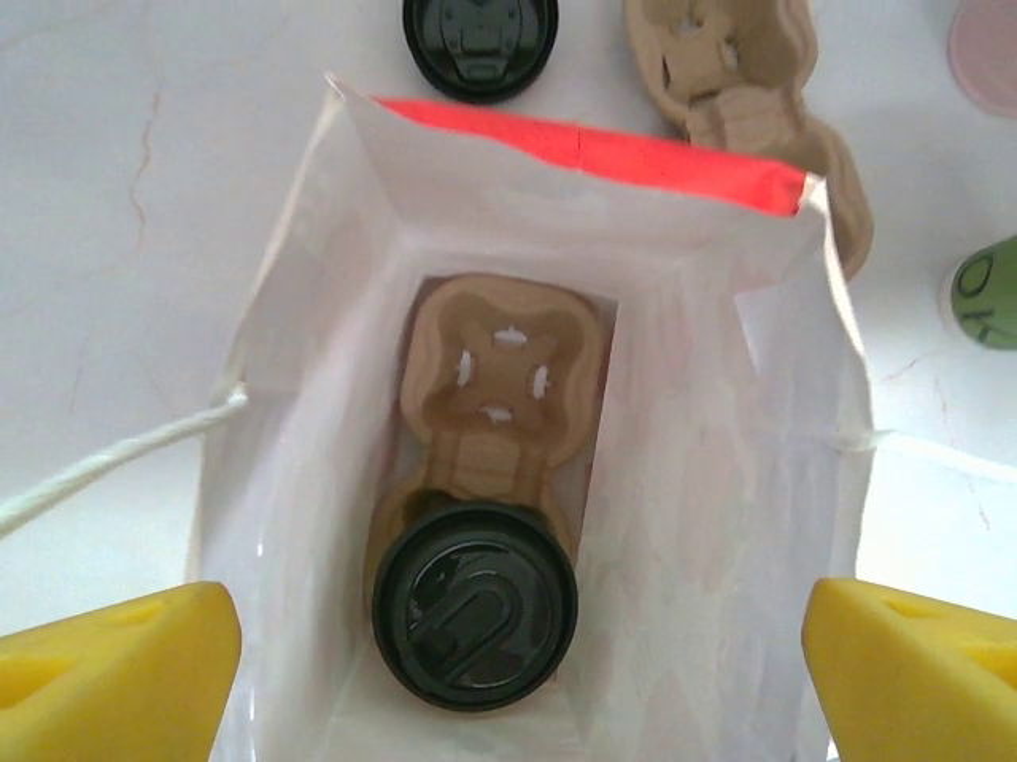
1. What gripper opening do I need for the takeout coffee at pixel (475, 604)?
8.6 centimetres.
2. which one is more distant the brown cardboard carrier at pixel (507, 357) or the white paper bag at pixel (318, 396)
The brown cardboard carrier.
3. dist the green cup at pixel (993, 294) to the brown cardboard carrier at pixel (507, 357)?
28.0 centimetres.
4. Where along the depth axis is the takeout coffee at pixel (475, 604), counting from the camera?
25.5 centimetres.
